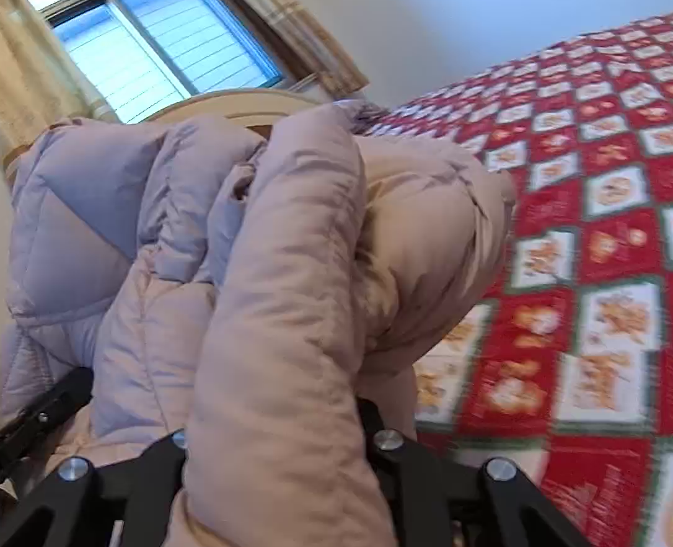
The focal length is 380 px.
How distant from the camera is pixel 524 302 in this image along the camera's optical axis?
0.336m

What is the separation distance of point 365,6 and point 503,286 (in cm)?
205.1

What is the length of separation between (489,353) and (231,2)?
2.070 meters

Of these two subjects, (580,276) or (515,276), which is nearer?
(580,276)

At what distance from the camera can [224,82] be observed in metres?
1.620

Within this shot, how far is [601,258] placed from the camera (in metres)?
0.305

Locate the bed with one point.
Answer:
(634, 251)

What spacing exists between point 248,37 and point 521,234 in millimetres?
1876

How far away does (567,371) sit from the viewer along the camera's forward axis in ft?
0.825

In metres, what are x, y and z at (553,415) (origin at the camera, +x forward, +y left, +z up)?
(0.232, -0.161, -0.101)

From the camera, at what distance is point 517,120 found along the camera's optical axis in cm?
65.1

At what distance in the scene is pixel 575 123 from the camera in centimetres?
51.0

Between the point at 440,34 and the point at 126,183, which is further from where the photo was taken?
the point at 440,34

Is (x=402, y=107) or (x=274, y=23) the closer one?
(x=402, y=107)

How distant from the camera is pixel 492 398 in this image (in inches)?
10.91

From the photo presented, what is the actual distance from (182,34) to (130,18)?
28.6 cm

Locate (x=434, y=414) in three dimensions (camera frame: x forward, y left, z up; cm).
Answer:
(29.9, -8.5, -11.7)

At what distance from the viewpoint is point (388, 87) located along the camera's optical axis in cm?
204.3
